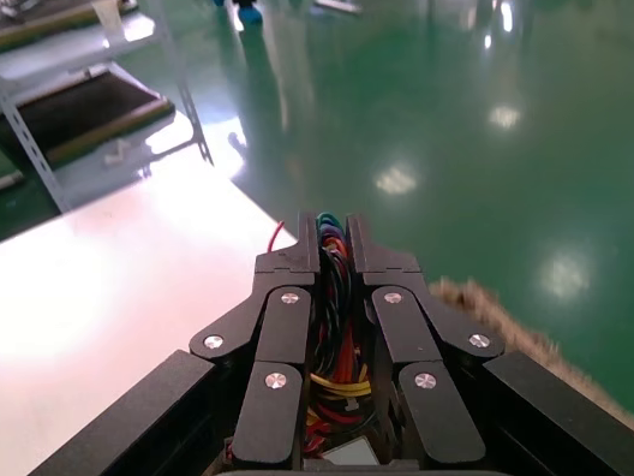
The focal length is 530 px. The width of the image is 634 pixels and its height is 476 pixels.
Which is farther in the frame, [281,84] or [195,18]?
[195,18]

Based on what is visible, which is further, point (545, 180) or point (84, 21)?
point (545, 180)

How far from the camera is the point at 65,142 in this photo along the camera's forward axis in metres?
1.644

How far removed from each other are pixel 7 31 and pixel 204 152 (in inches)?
26.42

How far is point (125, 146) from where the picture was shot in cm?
169.4

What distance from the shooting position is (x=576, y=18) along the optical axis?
289.8 centimetres

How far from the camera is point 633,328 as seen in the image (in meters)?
1.356

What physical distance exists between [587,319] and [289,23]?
286.1cm

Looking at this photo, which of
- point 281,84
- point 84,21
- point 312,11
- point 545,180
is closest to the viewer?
point 84,21

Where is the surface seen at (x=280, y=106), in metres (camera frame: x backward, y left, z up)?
(-2.629, 0.188, 0.666)

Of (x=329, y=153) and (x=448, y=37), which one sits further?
(x=448, y=37)

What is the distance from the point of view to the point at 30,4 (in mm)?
1682

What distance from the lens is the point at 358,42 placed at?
3.102 m

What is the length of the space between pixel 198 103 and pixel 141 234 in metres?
2.107

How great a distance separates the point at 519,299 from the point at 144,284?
1091 mm

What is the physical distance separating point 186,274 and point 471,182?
1.398 m

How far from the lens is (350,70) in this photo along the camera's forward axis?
111.26 inches

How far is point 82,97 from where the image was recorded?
190.2 cm

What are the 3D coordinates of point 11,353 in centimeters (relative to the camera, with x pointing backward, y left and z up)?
(-70.0, 41.7, -15.8)

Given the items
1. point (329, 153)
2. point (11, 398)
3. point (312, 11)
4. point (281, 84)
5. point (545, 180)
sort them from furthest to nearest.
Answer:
point (312, 11)
point (281, 84)
point (329, 153)
point (545, 180)
point (11, 398)

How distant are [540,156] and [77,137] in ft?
5.380

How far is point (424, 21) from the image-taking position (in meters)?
3.209

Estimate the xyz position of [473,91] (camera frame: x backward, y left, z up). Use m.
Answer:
(-2.436, -0.724, 0.678)
